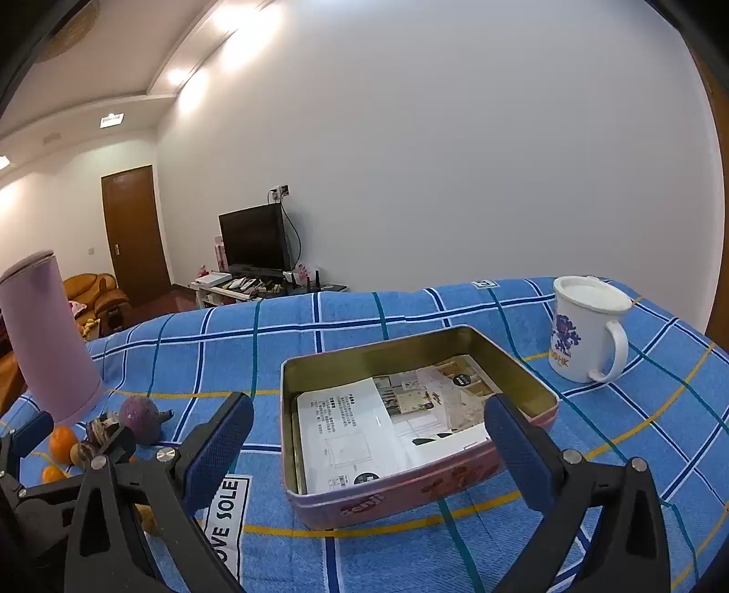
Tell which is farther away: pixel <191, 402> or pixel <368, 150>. pixel <368, 150>
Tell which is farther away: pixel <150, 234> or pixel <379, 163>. pixel <150, 234>
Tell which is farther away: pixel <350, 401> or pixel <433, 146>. pixel <433, 146>
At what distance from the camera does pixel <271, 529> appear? approximately 13.8cm
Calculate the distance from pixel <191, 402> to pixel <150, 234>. approximately 444.7cm
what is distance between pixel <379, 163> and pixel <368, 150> approximately 9.7cm
